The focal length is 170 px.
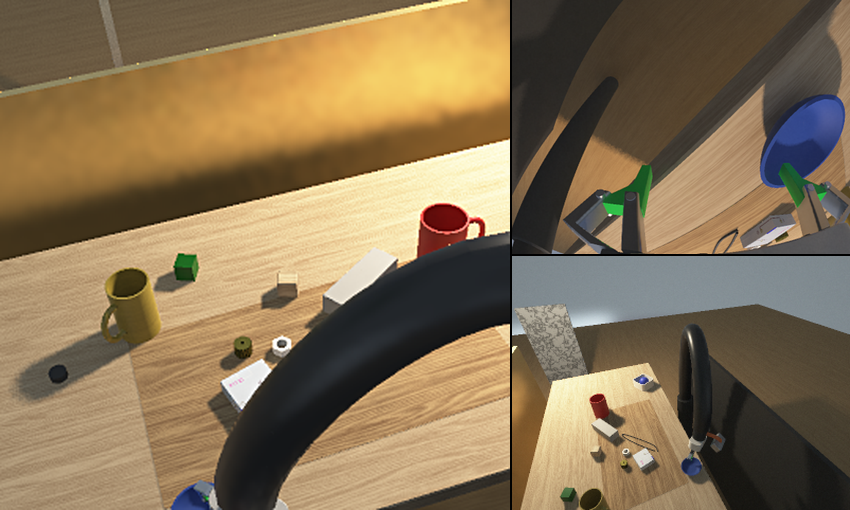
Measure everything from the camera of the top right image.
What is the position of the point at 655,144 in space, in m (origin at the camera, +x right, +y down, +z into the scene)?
(-0.167, 0.117, 1.116)

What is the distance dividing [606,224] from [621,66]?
817 mm

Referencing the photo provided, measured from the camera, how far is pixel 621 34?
2.384ft

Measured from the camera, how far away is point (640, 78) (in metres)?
0.866

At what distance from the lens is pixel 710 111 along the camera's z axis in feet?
0.362

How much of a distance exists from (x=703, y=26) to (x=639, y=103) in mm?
544

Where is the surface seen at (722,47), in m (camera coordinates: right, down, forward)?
(0.218, -0.424, 0.825)

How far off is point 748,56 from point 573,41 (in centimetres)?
86.9

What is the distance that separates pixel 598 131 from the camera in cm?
100.1

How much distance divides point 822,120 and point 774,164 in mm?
52

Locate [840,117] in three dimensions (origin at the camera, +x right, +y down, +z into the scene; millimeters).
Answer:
(111, -8, 82)

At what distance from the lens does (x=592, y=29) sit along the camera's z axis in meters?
0.590

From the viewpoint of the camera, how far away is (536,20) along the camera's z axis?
0.210 m

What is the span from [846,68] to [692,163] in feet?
0.467

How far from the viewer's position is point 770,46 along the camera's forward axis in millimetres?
93

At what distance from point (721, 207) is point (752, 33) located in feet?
3.088

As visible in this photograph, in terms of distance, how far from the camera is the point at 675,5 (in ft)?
2.238

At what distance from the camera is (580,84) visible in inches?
32.51
